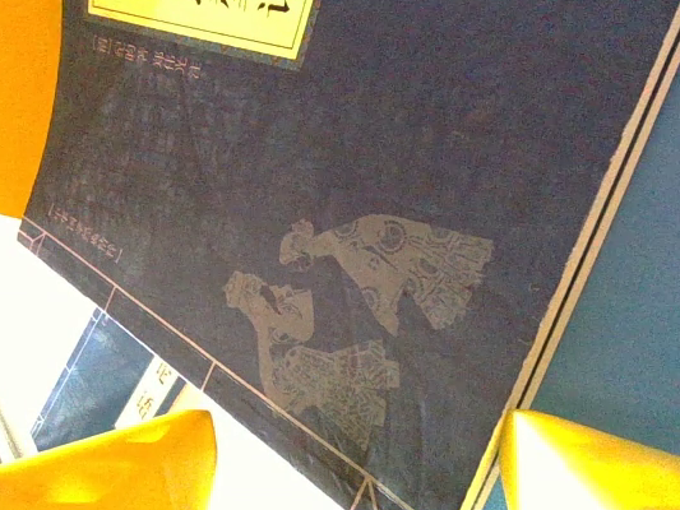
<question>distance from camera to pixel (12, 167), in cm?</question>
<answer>18.0 cm.</answer>
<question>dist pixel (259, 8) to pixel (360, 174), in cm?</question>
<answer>5.5 cm.</answer>
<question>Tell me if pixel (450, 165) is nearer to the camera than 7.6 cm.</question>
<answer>No.</answer>
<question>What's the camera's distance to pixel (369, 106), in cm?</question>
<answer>10.8 cm.</answer>
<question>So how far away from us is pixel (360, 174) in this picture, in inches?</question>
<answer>4.3 in.</answer>
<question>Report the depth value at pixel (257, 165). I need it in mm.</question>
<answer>124 mm.</answer>
